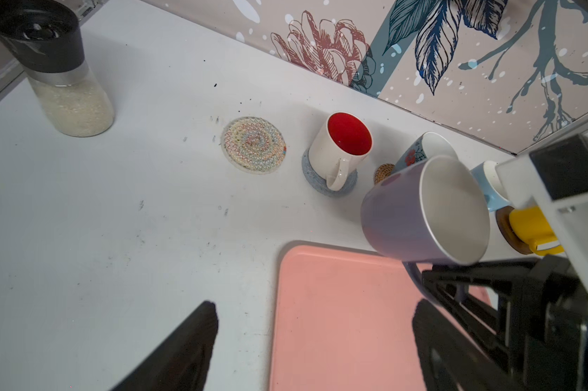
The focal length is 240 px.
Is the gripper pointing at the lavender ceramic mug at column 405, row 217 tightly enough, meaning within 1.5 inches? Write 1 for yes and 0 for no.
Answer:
0
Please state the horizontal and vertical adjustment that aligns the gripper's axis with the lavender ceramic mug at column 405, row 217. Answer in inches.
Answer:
right 3.1, down 1.3
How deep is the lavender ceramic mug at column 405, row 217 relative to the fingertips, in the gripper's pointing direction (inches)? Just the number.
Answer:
4.0
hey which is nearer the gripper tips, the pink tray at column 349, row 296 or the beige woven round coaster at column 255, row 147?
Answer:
pink tray
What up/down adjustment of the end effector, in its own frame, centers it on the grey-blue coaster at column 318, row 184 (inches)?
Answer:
down 4.2
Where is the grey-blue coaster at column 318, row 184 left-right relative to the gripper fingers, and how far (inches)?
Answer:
right 0.4
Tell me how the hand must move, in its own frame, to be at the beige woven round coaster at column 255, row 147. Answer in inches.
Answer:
left 3.7, down 1.9, forward 11.9
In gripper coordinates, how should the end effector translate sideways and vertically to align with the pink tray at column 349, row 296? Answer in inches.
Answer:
right 2.0, down 8.1
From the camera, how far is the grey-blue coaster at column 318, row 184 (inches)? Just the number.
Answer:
15.9
